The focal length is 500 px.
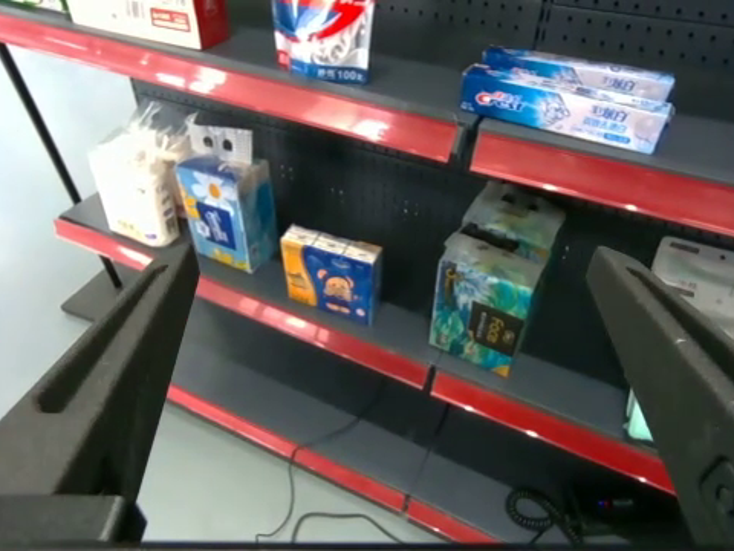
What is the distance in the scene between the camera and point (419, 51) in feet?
2.181

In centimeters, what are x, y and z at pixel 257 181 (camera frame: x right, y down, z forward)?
(-17.7, -15.3, 82.0)

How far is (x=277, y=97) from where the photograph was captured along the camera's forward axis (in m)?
0.583

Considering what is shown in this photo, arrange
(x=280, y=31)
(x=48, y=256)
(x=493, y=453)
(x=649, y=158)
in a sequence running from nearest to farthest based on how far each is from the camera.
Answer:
(x=649, y=158) < (x=280, y=31) < (x=493, y=453) < (x=48, y=256)

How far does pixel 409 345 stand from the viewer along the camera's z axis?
794 millimetres

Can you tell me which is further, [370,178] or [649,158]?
[370,178]

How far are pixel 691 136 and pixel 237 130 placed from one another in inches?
23.58

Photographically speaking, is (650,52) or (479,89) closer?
(479,89)

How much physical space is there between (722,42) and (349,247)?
53.0 centimetres

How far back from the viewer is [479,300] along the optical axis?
686mm

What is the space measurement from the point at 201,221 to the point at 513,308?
53.3cm

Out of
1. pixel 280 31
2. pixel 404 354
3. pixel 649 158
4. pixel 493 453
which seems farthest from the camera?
pixel 493 453

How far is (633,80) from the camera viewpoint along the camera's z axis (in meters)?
0.527

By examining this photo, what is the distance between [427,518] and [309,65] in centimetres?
81.6

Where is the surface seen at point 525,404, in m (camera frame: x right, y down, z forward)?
(0.228, 0.186, 0.725)

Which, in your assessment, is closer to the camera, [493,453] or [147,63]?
[147,63]

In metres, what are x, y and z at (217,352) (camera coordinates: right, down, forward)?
(-0.353, 0.184, 1.190)

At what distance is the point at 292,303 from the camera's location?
0.844 meters

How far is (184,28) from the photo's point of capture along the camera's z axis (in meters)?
0.632

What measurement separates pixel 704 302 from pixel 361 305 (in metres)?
0.484

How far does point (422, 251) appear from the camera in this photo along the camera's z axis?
0.926m

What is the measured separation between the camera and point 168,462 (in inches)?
42.95

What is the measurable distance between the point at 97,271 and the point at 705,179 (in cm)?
152.5
